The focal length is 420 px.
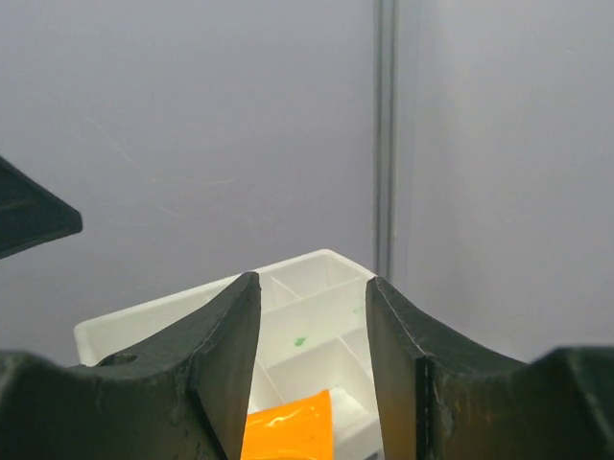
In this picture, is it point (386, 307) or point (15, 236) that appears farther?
point (15, 236)

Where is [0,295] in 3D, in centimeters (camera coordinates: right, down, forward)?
(-35.3, 7.6, 48.3)

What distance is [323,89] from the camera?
65.9cm

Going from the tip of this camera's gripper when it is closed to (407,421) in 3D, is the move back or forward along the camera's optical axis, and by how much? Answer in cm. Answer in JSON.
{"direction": "back", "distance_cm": 7.2}

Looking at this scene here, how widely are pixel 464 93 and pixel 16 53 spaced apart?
565 millimetres

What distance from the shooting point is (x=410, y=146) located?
71.9 centimetres

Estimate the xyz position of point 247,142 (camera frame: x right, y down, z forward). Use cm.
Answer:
(-8.7, -12.8, 60.8)

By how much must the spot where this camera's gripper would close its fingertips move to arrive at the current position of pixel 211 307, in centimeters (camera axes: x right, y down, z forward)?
(-2.7, 0.1, -3.9)

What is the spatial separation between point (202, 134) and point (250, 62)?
0.12m

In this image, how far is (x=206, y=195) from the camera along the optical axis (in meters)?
0.59

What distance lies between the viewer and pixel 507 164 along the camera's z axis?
0.58m

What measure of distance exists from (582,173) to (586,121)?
6.3cm

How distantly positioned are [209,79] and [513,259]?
19.74 inches

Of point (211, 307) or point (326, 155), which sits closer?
point (211, 307)

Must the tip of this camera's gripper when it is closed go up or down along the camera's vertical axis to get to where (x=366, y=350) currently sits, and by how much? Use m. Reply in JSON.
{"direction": "down", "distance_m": 0.075}

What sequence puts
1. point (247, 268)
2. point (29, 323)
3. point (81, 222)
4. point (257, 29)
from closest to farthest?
point (81, 222) < point (29, 323) < point (257, 29) < point (247, 268)

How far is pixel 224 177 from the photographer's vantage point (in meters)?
0.60

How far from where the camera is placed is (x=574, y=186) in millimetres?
512

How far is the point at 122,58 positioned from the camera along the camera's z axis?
19.45 inches

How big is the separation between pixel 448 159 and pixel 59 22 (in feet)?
1.79

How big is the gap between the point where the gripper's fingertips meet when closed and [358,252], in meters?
0.65

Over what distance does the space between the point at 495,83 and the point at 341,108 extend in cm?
23.7

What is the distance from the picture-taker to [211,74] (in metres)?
0.56

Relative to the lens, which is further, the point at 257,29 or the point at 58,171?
the point at 257,29

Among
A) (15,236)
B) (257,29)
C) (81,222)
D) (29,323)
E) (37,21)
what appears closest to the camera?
(15,236)

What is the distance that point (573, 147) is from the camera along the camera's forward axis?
0.51m

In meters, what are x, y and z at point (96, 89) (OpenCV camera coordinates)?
(-0.244, -0.163, 0.486)
